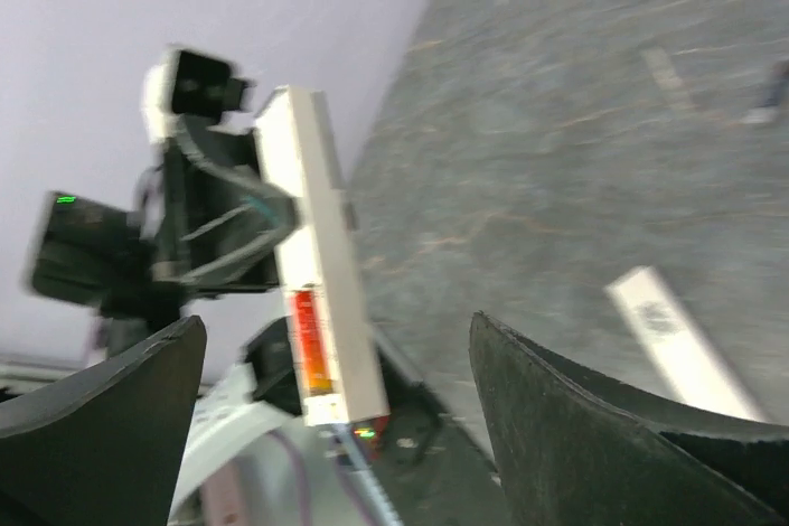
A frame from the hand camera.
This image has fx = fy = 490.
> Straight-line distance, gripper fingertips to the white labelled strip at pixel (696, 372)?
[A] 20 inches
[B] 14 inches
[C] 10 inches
C
